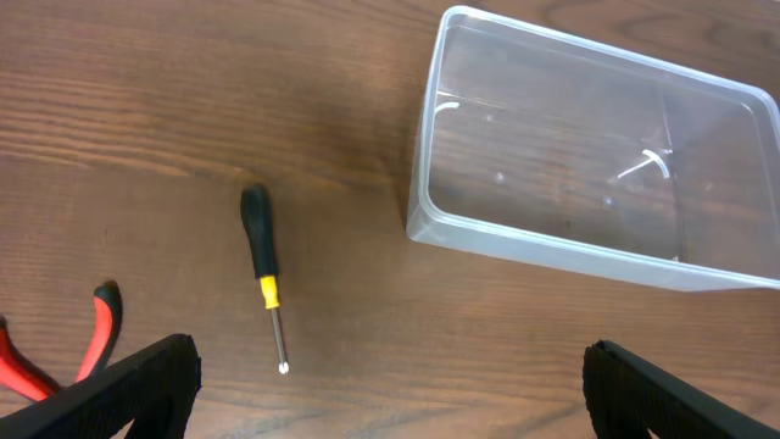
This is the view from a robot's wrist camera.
If the screwdriver @ (256, 206) tows the pliers @ (22, 377) behind it, which way is the pair heading in the image, right or left? Format: JSON
Answer: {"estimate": "right"}
Counting items across the picture from one side, which side, left or right, should you count from for the screwdriver @ (256, 206) to be counted after the pliers @ (22, 377)? Format: JSON
Answer: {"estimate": "left"}
To tow the container @ (597, 156) further from the centre of the photo, which side of it should the rope be tied to, right or left? Format: JSON
Answer: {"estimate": "right"}
